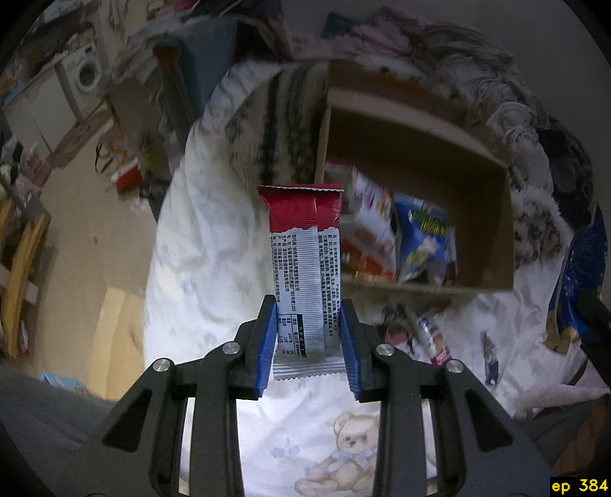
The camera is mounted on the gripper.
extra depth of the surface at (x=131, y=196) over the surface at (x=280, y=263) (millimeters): 760
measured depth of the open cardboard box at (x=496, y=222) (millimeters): 267
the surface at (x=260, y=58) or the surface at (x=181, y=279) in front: surface at (x=181, y=279)
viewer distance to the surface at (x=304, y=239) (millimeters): 112
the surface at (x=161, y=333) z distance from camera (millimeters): 233
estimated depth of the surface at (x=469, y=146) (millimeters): 240
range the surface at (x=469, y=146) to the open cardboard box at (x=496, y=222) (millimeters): 122
